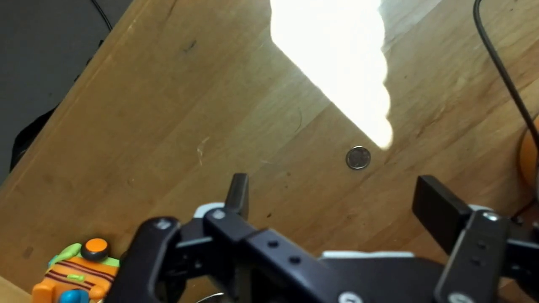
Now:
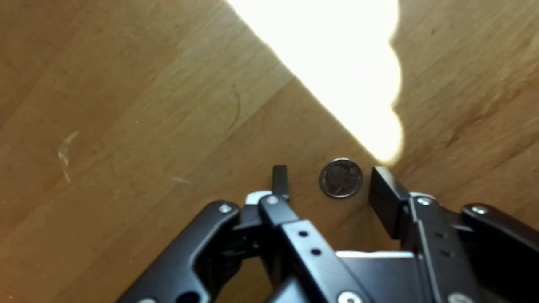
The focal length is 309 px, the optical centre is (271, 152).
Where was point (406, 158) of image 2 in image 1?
[395, 145]
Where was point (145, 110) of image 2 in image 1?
[249, 123]
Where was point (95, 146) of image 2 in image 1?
[219, 144]
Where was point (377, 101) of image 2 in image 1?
[377, 114]
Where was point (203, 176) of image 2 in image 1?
[279, 159]
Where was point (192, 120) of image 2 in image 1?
[275, 127]
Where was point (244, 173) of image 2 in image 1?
[302, 156]
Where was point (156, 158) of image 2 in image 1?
[252, 150]
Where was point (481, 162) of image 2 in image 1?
[436, 145]
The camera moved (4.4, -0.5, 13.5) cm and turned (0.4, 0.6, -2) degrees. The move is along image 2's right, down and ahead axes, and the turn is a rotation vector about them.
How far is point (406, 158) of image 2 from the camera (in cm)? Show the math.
In image 1: (395, 145)
Lens distortion: small
With the camera's turn undone = (395, 145) rotated by (-0.4, -0.6, 2) degrees = (391, 151)
Parallax in x = 391 − 406 = -15 px
Pixels from centre = 391 − 271 = 120 px
Depth = (focal length × move right − pixels from centre × move ahead) ÷ parallax = (309 × 4.4 − 120 × 13.5) ÷ (-15) = (1359.6 − 1620) ÷ (-15) = -260.4 ÷ (-15) = 17.4 cm
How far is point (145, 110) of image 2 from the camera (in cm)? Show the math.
In image 1: (249, 123)
Lens distortion: small
With the camera's turn undone = (249, 123) rotated by (-0.4, -0.6, 2) degrees = (247, 124)
Parallax in x = 247 − 145 = 102 px
Pixels from centre = 247 − 271 = -24 px
Depth = (focal length × move right − pixels from centre × move ahead) ÷ parallax = (309 × 4.4 − (-24) × 13.5) ÷ 102 = (1359.6 − (-324)) ÷ 102 = 1683.6 ÷ 102 = 16.5 cm
